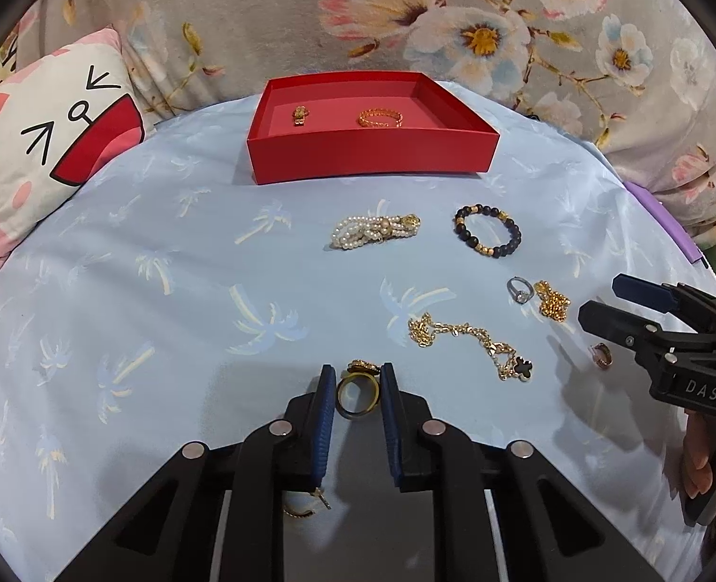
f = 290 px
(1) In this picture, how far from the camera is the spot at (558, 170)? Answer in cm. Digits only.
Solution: 31.1
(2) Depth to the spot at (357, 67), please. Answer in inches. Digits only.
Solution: 15.0
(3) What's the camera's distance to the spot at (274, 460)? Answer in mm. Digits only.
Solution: 62
